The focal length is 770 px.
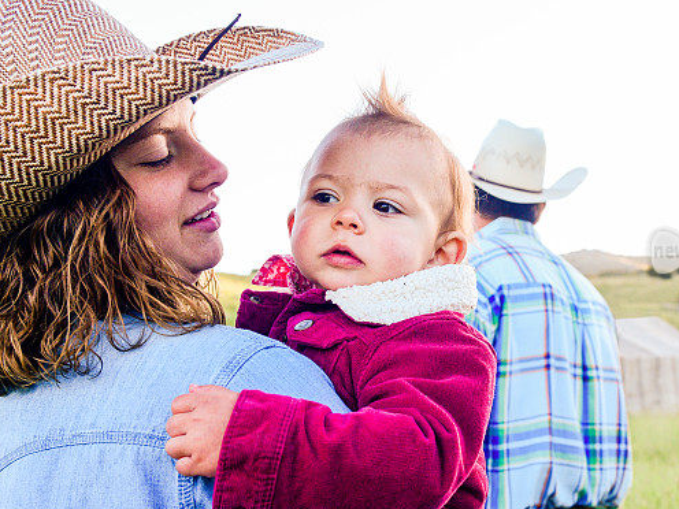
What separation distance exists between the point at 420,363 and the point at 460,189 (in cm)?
66

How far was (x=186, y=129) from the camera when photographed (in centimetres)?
153

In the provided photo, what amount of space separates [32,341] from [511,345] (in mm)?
2051

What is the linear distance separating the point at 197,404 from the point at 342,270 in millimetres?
581

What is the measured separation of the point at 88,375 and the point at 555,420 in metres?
2.10

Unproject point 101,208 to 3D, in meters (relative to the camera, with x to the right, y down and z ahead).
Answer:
(-0.40, -0.08, 1.35)

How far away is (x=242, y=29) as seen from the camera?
1.39 metres

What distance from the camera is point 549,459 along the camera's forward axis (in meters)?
2.82

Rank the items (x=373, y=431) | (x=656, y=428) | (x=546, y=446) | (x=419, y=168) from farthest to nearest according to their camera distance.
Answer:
(x=656, y=428) → (x=546, y=446) → (x=419, y=168) → (x=373, y=431)

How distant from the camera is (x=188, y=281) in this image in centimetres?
150

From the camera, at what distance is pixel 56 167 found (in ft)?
4.19

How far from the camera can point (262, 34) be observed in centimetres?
142

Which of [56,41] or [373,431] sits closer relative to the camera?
[373,431]

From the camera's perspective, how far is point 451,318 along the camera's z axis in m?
1.40

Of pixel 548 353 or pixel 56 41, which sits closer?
pixel 56 41

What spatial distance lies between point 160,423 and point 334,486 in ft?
0.90

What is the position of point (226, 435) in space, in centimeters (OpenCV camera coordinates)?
(-15, 25, 107)

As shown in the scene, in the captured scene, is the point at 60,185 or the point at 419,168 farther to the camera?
the point at 419,168

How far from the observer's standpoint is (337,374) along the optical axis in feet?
4.68

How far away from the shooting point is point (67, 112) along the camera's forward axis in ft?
4.04

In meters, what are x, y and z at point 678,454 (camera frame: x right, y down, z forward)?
(4.56, 2.71, 10.01)

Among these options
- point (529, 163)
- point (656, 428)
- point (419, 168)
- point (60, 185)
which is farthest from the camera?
point (656, 428)

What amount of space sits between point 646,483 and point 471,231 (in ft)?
23.3
